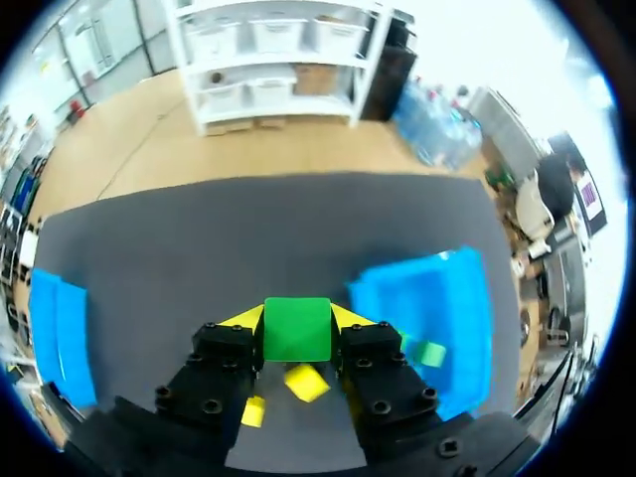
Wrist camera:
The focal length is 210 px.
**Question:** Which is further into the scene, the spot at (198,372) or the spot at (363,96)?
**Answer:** the spot at (363,96)

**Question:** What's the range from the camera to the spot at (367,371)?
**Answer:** 6.9 centimeters

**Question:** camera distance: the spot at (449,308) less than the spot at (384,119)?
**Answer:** yes

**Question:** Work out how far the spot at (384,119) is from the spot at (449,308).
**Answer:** 164.2 centimeters

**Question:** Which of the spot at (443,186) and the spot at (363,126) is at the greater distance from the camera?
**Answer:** the spot at (363,126)

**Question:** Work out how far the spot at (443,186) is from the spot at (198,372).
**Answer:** 42.8 centimeters

